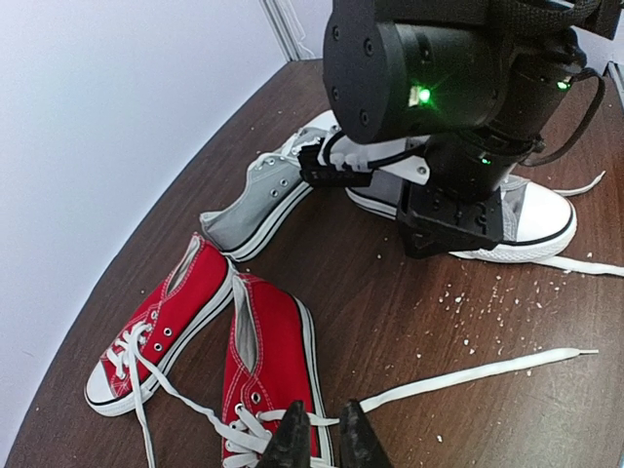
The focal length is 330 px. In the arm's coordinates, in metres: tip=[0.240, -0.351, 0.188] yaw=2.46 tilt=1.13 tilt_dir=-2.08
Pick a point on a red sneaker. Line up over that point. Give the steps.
Red sneaker: at (196, 292)
Where the gripper would land: (395, 442)
Offset right in the picture ~ -0.181 m
Offset up in the picture ~ 0.143 m
Picture right, in the arm's axes = (cos(yaw), sin(yaw)) = (cos(2.46), sin(2.46)) = (-0.777, 0.630)
Picture up, in the arm's axes = (-sin(yaw), cos(yaw)) = (-0.630, -0.777)
Move = offset right * picture right + offset up * picture up = -0.181 * (-0.777, 0.630) + 0.143 * (-0.630, -0.777) = (0.051, -0.225) m
Target = tip + move = (0.240, -0.351) + (0.051, -0.225) = (0.291, -0.576) m
Length of the move = sqrt(0.051**2 + (-0.225)**2) = 0.231 m
Lined up already (within 0.02 m)? 0.231 >= 0.02, so no
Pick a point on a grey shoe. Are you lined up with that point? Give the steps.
Grey shoe: at (241, 229)
Where the gripper would land: (395, 442)
Offset right in the picture ~ -0.140 m
Offset up in the picture ~ 0.216 m
Picture right, in the arm's axes = (cos(yaw), sin(yaw)) = (cos(2.46), sin(2.46)) = (-0.777, 0.630)
Picture up, in the arm's axes = (-sin(yaw), cos(yaw)) = (-0.630, -0.777)
Move = offset right * picture right + offset up * picture up = -0.140 * (-0.777, 0.630) + 0.216 * (-0.630, -0.777) = (-0.027, -0.256) m
Target = tip + move = (0.240, -0.351) + (-0.027, -0.256) = (0.213, -0.607) m
Length of the move = sqrt((-0.027)**2 + (-0.256)**2) = 0.257 m
Lined up (within 0.02 m)? 0.257 >= 0.02, so no
